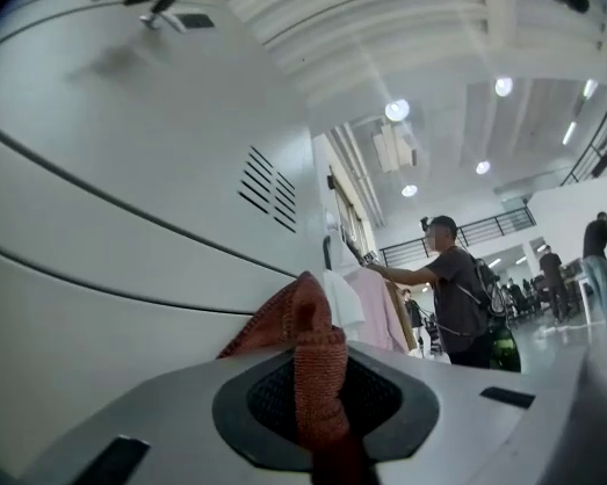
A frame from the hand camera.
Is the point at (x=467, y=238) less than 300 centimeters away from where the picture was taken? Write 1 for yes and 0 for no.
0
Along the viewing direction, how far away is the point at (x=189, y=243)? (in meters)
0.066 meters
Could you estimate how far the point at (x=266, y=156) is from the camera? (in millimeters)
145 millimeters
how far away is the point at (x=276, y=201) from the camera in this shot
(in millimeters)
138 millimeters
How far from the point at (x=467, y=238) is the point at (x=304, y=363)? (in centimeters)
631.6 centimeters
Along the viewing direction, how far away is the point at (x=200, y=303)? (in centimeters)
6.1 centimeters
